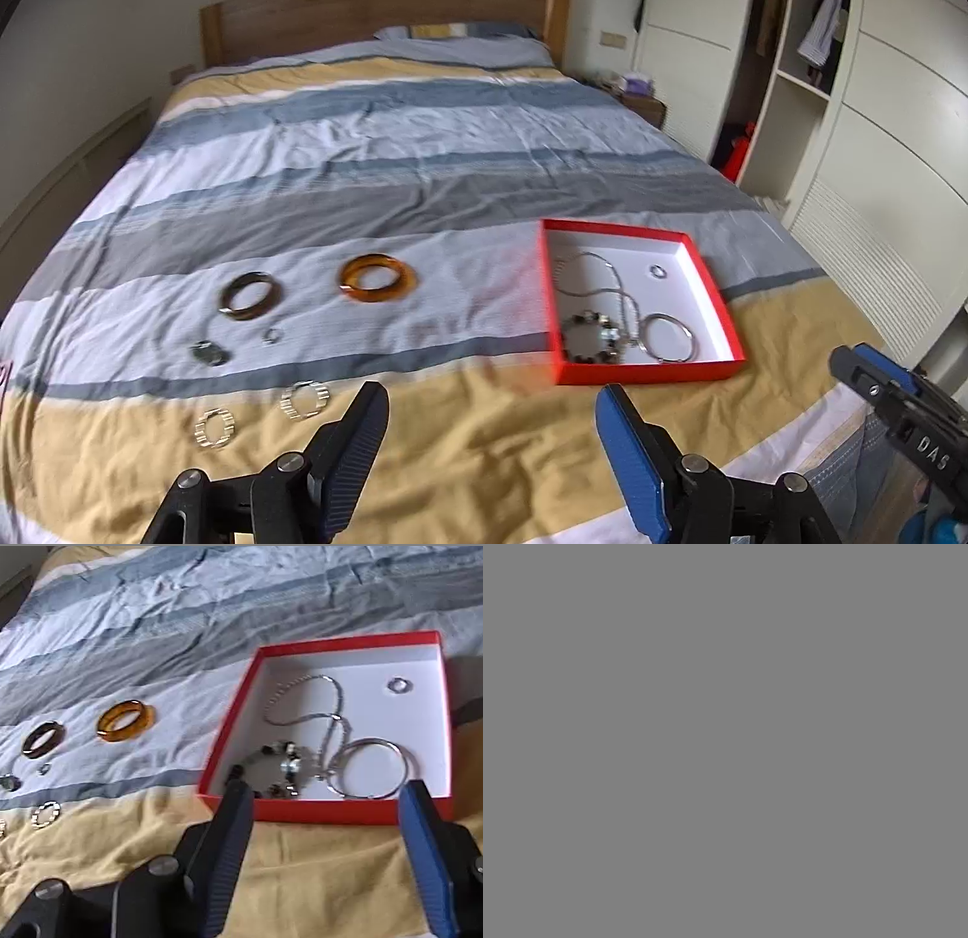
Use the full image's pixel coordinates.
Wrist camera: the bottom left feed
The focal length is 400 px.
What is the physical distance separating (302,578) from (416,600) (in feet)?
0.86

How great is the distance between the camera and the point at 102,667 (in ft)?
2.19

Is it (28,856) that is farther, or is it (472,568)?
(472,568)

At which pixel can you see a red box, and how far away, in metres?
[326,812], 0.291 metres

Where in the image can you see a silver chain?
(326, 715)

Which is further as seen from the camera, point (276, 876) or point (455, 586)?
point (455, 586)

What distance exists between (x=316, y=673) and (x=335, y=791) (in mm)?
165

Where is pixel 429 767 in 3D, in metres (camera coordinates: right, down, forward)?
(0.154, 0.025, 0.306)

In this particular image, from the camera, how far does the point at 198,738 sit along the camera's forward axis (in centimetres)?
44.3

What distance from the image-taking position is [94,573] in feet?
4.34

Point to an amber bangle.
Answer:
(126, 719)

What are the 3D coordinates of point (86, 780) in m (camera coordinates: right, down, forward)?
(-0.186, 0.051, 0.452)

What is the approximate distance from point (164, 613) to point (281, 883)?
2.078 ft

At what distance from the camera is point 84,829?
0.39 metres

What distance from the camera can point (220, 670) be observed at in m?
0.53

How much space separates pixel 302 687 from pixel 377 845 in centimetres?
21.4

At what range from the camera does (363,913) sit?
0.797ft

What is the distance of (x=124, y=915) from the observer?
2.73 inches

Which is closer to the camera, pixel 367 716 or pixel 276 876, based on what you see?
pixel 276 876

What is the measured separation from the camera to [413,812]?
0.10 m
